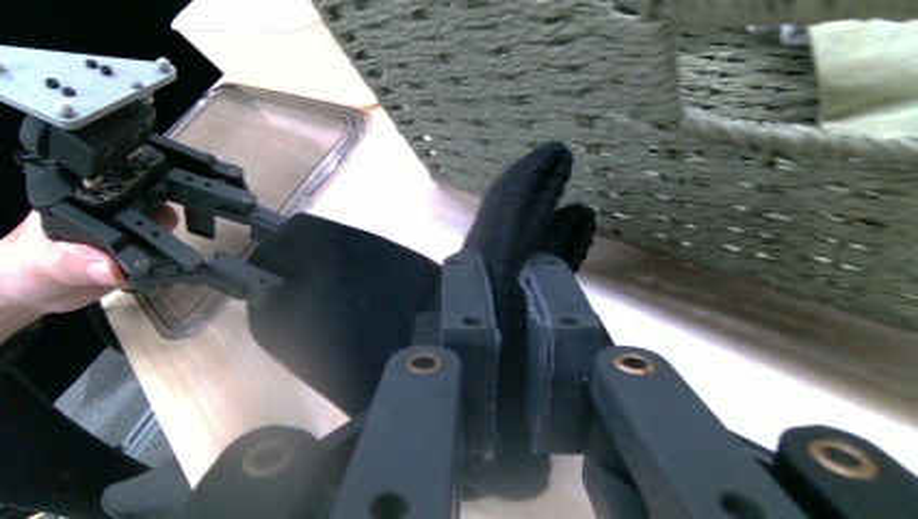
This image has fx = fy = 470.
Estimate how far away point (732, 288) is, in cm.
16.7
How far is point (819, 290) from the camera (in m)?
0.15
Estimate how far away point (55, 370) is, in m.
1.27
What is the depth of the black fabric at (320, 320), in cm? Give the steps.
Real size ≈ 7.9 cm
Edges: (294, 373), (365, 232)
Size in the image = √((365 - 294)² + (373 - 232)²) = 158 px
Depth = focal length × real size / size in the image = 470 × 7.9 / 158 = 23.5 cm
